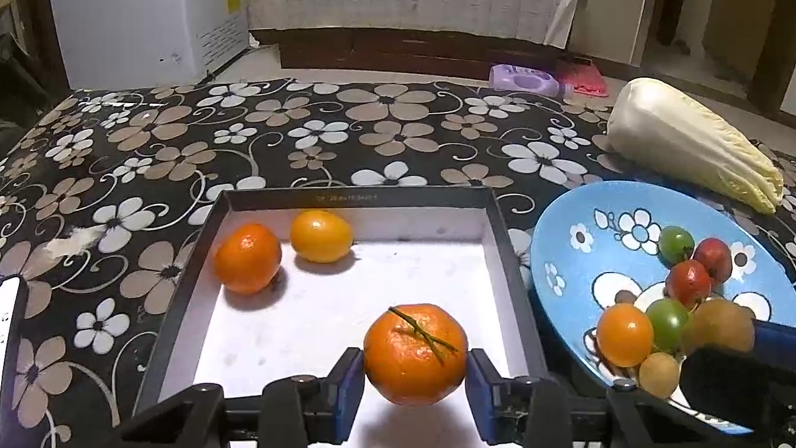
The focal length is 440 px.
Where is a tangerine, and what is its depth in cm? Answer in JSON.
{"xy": [415, 354], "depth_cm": 14.0}
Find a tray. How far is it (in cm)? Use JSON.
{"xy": [499, 240], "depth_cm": 25.0}
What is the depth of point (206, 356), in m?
0.218
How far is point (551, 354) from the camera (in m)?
0.229
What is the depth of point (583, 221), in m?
0.291
